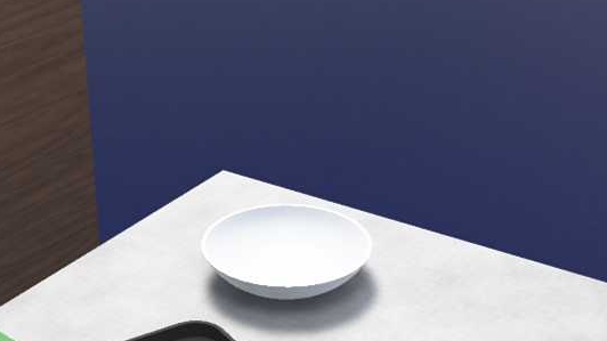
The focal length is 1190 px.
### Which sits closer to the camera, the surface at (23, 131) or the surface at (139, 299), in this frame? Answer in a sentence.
Looking at the surface at (23, 131) and the surface at (139, 299), what sits nearer the lens is the surface at (139, 299).

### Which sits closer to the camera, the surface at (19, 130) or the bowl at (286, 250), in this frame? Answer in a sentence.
Looking at the surface at (19, 130) and the bowl at (286, 250), what sits nearer the lens is the bowl at (286, 250).

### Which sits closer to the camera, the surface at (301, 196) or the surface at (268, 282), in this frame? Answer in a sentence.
Looking at the surface at (301, 196) and the surface at (268, 282), what sits nearer the lens is the surface at (268, 282).

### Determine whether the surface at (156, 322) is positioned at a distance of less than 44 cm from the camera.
no

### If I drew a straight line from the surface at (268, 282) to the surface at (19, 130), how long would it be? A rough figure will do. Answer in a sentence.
Measured point to point, the surface at (268, 282) and the surface at (19, 130) are 40 cm apart.

